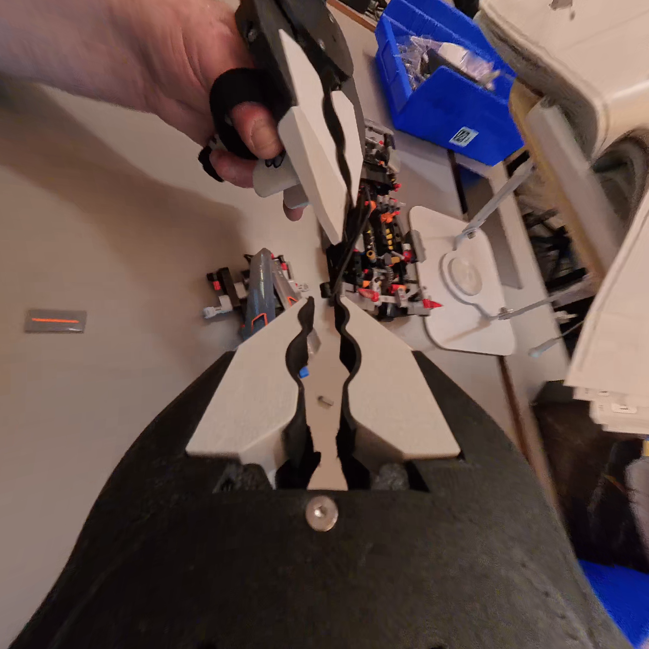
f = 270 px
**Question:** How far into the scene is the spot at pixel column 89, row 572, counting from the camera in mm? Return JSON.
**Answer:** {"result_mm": 45}

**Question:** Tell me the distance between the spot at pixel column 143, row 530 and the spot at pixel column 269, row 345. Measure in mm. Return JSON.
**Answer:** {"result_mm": 57}

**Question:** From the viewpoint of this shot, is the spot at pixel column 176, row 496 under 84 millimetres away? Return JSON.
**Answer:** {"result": true}

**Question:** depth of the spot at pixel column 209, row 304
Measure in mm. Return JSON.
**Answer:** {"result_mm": 246}

